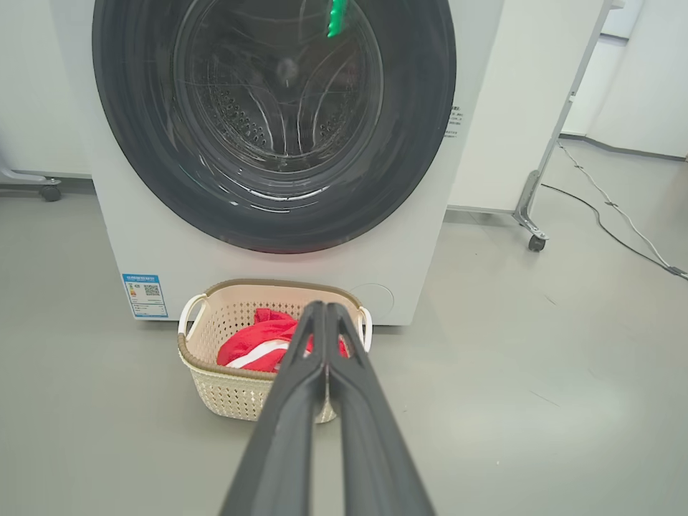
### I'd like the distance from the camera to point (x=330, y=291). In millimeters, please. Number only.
618

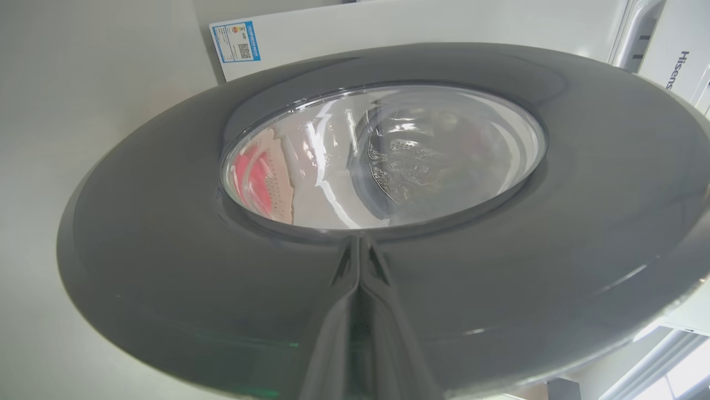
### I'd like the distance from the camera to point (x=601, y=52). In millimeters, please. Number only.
303

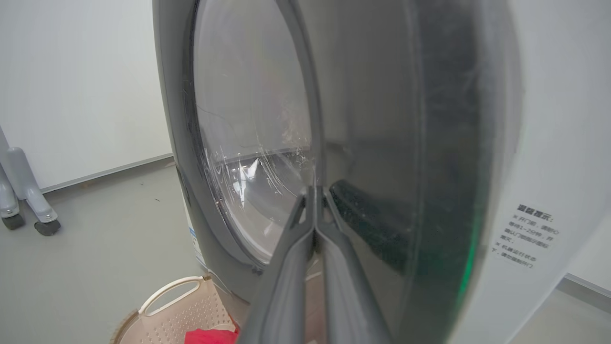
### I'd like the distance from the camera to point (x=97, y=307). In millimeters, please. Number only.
464

